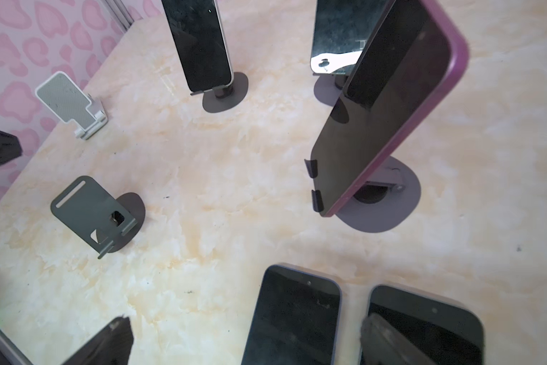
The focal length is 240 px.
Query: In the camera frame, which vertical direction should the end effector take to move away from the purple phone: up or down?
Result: Down.
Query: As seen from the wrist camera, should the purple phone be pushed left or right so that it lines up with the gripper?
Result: Left.
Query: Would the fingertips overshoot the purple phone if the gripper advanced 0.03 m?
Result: Nope.
